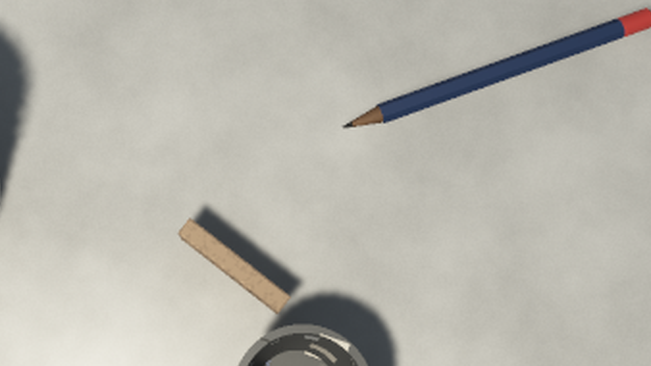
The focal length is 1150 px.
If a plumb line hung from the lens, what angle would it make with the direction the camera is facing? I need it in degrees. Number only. 9
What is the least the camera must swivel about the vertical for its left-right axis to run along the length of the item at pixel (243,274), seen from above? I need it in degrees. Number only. 37
